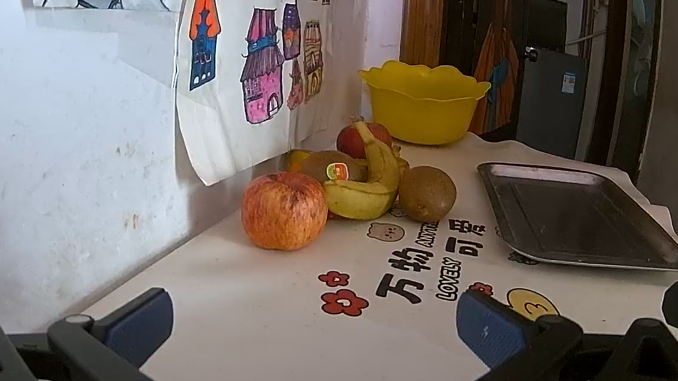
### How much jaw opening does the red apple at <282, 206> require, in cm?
About 6.6 centimeters.

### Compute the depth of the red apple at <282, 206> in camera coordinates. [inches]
It's 12.7 inches away.

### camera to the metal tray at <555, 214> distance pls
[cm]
About 45.9 centimeters from the camera.

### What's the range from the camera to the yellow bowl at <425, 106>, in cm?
Roughly 65.1 centimeters.

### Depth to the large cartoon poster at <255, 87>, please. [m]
Estimated at 0.418 meters.

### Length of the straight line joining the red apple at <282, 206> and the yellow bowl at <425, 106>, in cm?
About 40.2 centimeters.

